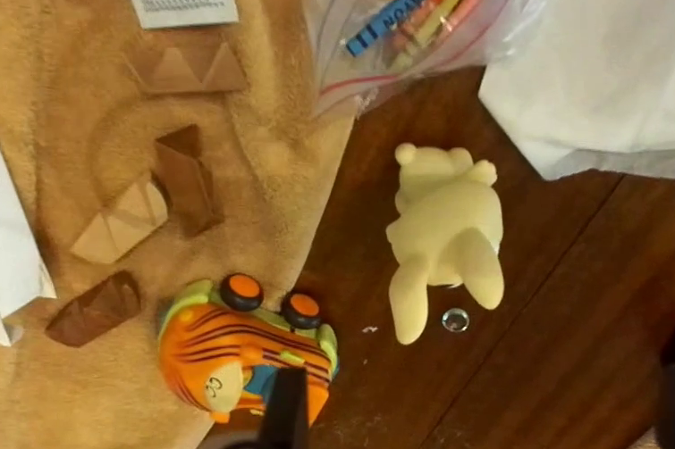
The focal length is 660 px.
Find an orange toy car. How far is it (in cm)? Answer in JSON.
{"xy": [230, 340], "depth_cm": 41.4}
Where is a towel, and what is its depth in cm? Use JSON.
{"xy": [79, 410], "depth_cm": 51.6}
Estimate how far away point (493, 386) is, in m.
0.493
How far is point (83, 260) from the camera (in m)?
0.431
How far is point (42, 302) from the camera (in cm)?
45.2
